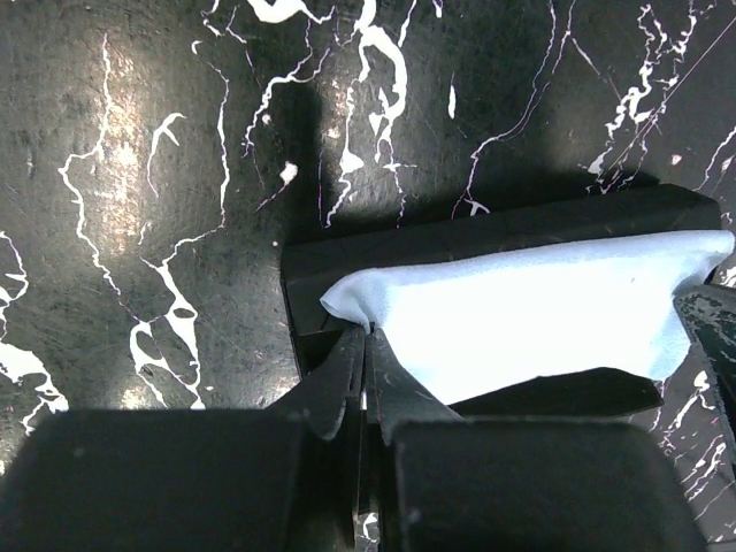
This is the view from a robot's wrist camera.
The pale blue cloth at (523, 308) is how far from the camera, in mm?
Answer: 152 mm
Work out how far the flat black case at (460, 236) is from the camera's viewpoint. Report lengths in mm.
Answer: 155 mm
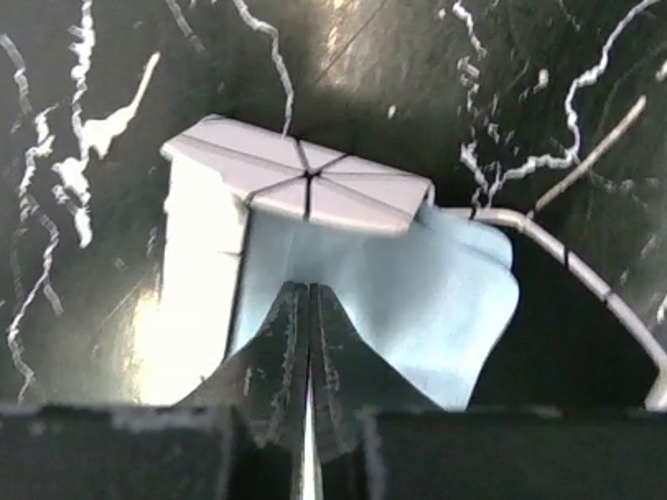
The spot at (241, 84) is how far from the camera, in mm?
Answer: 140 mm
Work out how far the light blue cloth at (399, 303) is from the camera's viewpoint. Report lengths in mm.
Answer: 144 mm
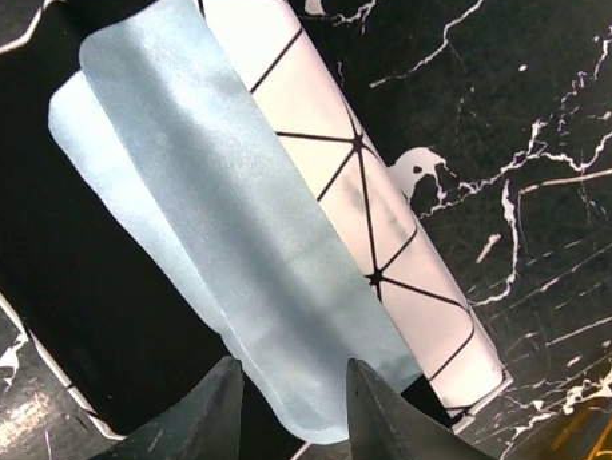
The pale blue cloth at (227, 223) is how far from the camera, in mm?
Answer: 156 mm
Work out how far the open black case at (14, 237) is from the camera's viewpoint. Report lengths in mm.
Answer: 140 mm
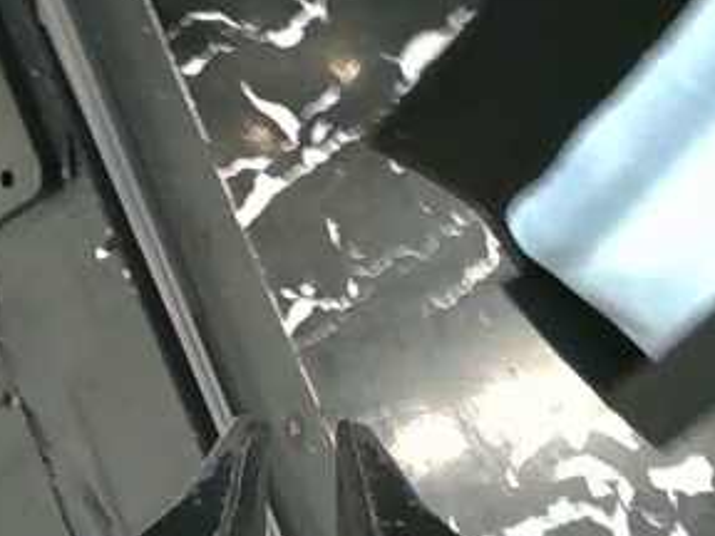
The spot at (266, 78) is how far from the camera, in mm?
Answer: 272 mm
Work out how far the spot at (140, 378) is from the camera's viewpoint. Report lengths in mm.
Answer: 289 mm
